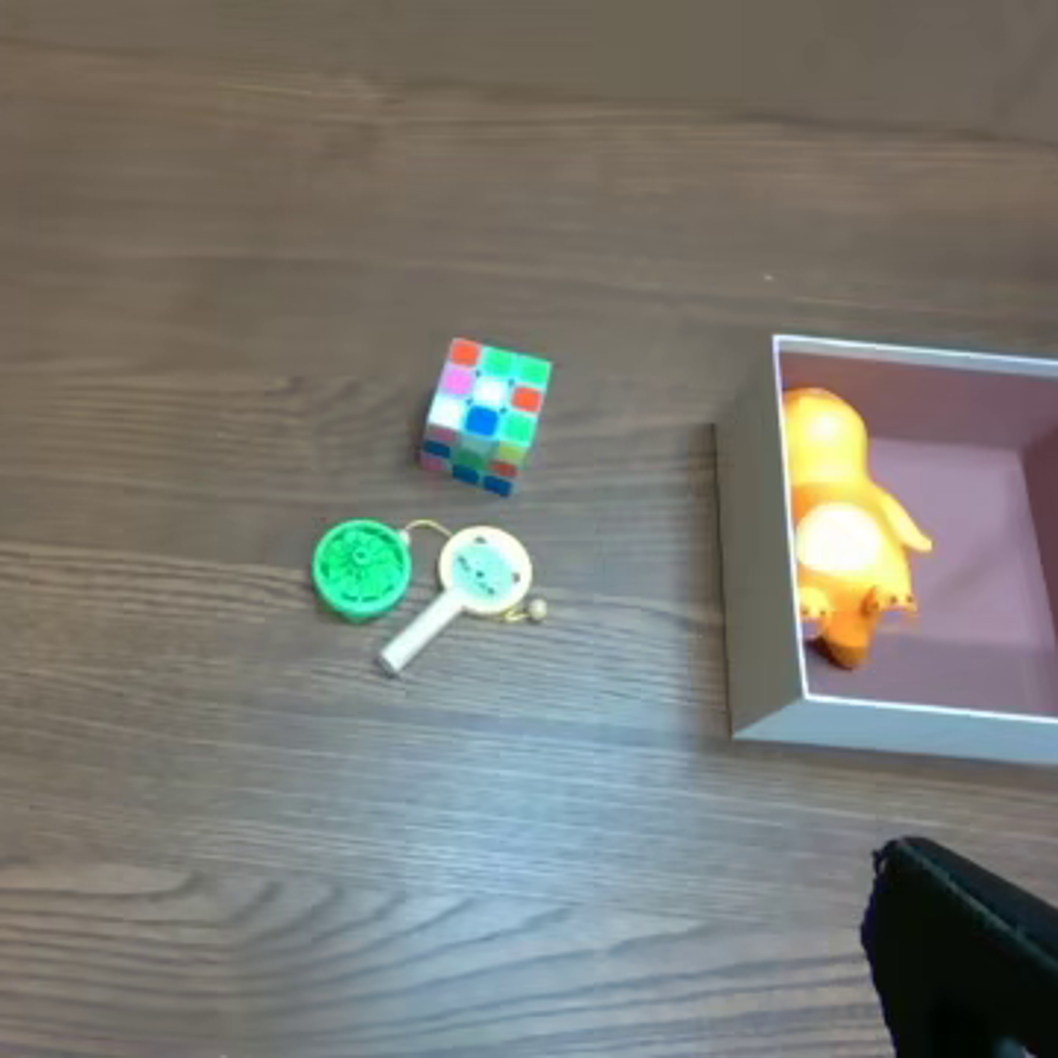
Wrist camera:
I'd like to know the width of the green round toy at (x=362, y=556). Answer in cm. 5.1 centimeters
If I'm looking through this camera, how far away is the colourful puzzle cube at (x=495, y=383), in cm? 51.1 centimeters
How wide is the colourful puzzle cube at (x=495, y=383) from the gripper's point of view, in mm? 57 millimeters
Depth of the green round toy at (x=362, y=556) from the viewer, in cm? 50.6 centimeters
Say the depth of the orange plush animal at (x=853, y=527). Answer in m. 0.472 meters
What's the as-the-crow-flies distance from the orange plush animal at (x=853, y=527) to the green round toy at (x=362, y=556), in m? 0.248 meters
